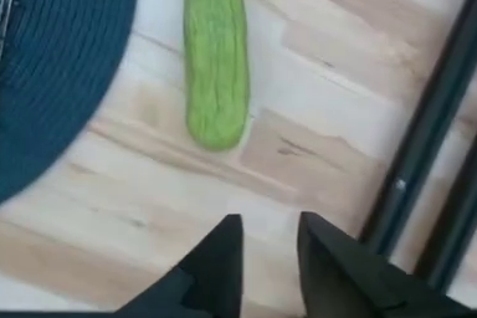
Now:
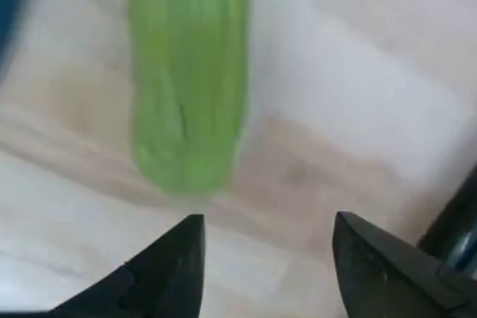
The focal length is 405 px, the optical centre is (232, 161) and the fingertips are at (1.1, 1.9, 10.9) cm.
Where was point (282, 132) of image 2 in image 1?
[273, 120]
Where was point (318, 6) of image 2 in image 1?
[287, 46]
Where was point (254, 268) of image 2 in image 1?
[262, 217]
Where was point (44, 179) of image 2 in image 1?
[128, 156]
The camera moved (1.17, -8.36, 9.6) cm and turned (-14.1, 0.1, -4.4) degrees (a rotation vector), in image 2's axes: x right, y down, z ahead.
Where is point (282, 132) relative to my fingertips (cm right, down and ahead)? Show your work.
Match in image 1: (273, 120)
Lens distortion: small
Without the rotation = (273, 120) rotated by (14.1, -0.1, 4.4) degrees = (282, 18)
Parallax in y = 18 − 132 = -114 px
Pixels from centre = 18 − 161 = -143 px
Depth = (focal length × move down − pixels from centre × move ahead) / parallax = (405 × (-8.36) − (-143) × 9.6) / (-114) = (-3385.8 − (-1372.8)) / (-114) = -2013 / (-114) = 17.7 cm
Right of the camera = (x − centre x) × depth / focal length = (282 − 232) × 17.7 / 405 = 2.2 cm
Down from the camera = (y − centre y) × depth / focal length = (132 − 161) × 17.7 / 405 = -1.3 cm
Offset = (right, down, depth) − fingertips = (2.2, -1.3, 17.7) − (1.1, 1.9, 10.9) = (1.1, -3.2, 6.8) cm
Between the fingers? no
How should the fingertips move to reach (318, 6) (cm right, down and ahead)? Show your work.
Match in image 1: (287, 46)
Lens distortion: small
Without the rotation = (287, 46) rotated by (14.1, -0.1, 4.4) degrees = (306, -67)
Parallax in y = -67 − 6 = -73 px
Pixels from centre = -67 − 161 = -228 px
Depth = (focal length × move down − pixels from centre × move ahead) / parallax = (405 × (-8.36) − (-228) × 9.6) / (-73) = (-3385.8 − (-2188.8)) / (-73) = -1197 / (-73) = 16.4 cm
Right of the camera = (x − centre x) × depth / focal length = (318 − 232) × 16.4 / 405 = 3.5 cm
Down from the camera = (y − centre y) × depth / focal length = (6 − 161) × 16.4 / 405 = -6.3 cm
Offset = (right, down, depth) − fingertips = (3.5, -6.3, 16.4) − (1.1, 1.9, 10.9) = (2.4, -8.2, 5.5) cm
Between the fingers? no
